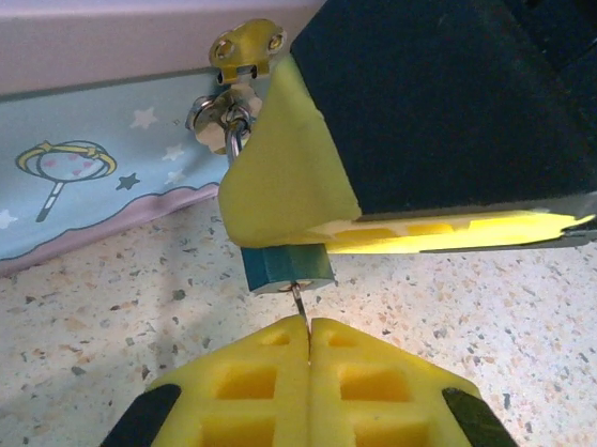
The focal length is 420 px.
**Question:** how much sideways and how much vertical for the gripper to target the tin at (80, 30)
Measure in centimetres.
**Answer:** 3.8 cm left, 6.5 cm up

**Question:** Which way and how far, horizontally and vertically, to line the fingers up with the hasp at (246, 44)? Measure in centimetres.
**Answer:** 1.5 cm left, 5.9 cm up

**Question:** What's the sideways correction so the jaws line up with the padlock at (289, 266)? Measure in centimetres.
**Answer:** 0.5 cm left

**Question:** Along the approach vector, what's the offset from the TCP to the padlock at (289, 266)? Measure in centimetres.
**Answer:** 0.7 cm

